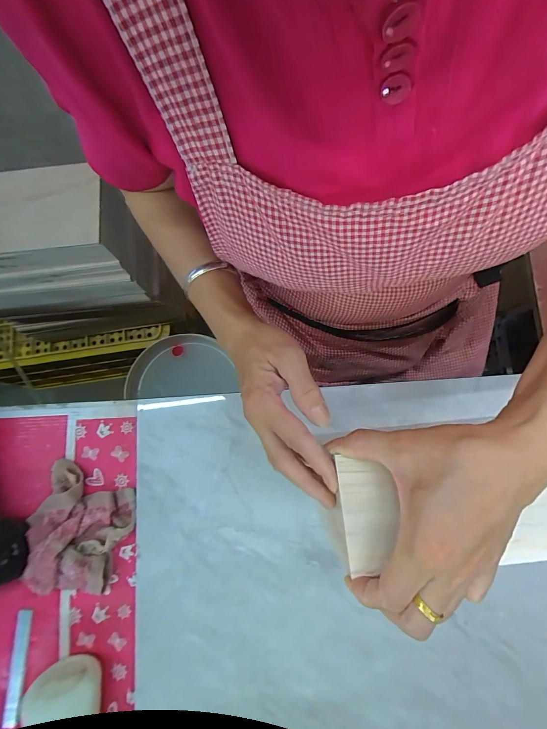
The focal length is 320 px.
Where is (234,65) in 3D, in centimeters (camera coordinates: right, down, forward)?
(-1.7, -13.2, 14.0)

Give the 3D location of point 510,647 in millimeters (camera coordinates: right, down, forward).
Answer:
(241, 288, 323)

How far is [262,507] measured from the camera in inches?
13.82

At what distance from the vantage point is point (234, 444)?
365 millimetres

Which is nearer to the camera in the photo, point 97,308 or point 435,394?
point 435,394

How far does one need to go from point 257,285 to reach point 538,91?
0.970ft

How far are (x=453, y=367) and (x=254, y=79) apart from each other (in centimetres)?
47.3

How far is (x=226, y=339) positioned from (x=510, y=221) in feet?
0.733

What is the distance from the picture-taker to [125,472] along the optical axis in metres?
0.371

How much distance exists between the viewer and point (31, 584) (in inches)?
13.05

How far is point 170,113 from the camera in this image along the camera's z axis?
0.166 meters

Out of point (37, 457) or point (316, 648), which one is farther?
point (37, 457)

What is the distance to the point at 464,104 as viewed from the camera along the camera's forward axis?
139 millimetres

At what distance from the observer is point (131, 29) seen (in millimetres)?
141

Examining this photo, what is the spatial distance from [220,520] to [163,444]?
0.349 ft

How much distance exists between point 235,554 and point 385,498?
0.196 m

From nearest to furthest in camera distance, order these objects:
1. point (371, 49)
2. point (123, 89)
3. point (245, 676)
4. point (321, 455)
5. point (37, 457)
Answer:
1. point (371, 49)
2. point (123, 89)
3. point (321, 455)
4. point (245, 676)
5. point (37, 457)

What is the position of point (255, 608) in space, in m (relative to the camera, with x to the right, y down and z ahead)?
(-0.019, 0.259, 0.335)

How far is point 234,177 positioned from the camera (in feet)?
0.601

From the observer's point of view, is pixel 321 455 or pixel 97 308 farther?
pixel 97 308

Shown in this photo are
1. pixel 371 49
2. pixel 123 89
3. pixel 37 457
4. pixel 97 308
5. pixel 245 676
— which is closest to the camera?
pixel 371 49

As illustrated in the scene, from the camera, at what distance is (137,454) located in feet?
1.186

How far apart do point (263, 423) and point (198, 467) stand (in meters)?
0.140
